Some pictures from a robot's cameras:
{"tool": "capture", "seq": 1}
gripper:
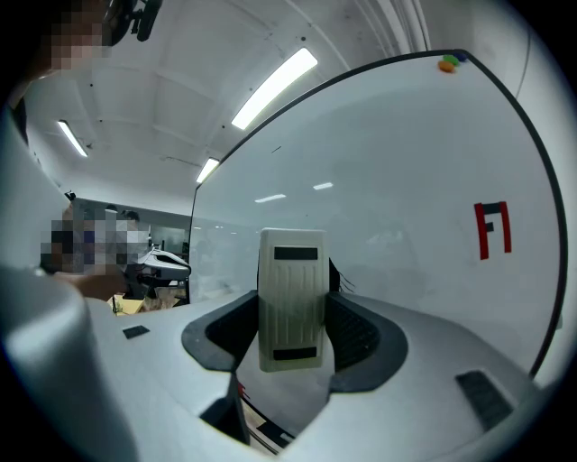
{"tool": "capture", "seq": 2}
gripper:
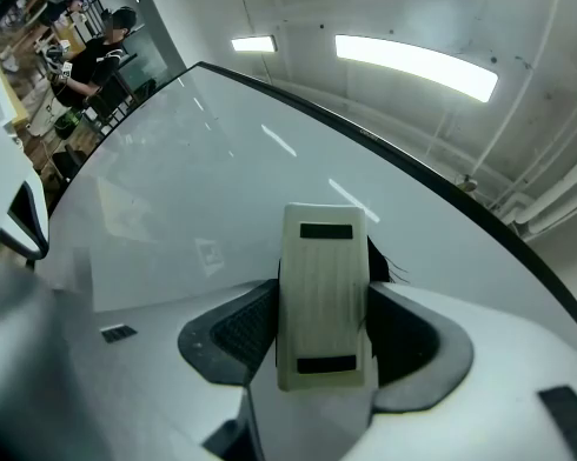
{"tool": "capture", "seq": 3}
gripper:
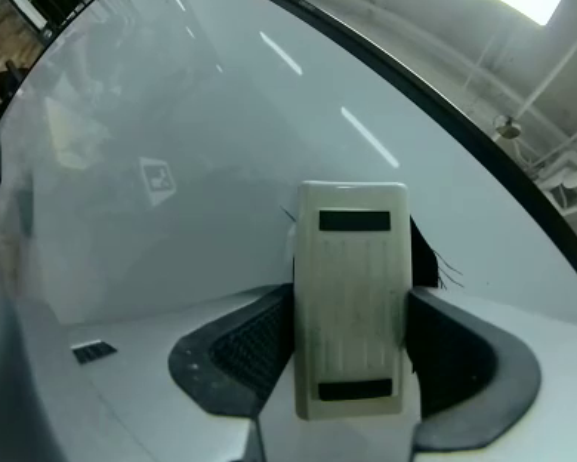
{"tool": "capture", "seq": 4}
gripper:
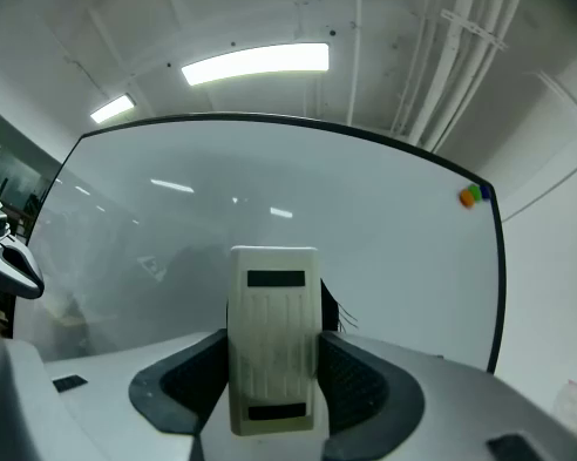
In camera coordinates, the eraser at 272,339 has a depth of 8.2 centimetres.
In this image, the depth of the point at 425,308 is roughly 17.2 centimetres.
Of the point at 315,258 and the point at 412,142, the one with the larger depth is the point at 412,142.
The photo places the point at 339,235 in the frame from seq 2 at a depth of 9.7 centimetres.
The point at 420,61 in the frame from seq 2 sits 60.7 centimetres from the camera.
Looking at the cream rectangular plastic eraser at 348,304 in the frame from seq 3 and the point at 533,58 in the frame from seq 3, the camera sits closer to the cream rectangular plastic eraser at 348,304 in the frame from seq 3.
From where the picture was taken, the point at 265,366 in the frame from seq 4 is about 7.9 centimetres away.
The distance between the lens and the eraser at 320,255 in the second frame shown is 9.6 centimetres.
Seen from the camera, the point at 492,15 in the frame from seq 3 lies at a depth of 75.3 centimetres.
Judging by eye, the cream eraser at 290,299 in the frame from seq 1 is 8.9 centimetres from the camera.
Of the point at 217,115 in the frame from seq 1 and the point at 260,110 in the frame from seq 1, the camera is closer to the point at 260,110 in the frame from seq 1.
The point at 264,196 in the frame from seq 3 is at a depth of 15.2 centimetres.
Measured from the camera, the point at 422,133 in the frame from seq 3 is 12.7 centimetres away.
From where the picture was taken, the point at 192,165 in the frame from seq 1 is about 377.6 centimetres away.
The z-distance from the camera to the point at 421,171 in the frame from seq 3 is 12.7 centimetres.
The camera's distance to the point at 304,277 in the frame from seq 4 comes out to 9.6 centimetres.
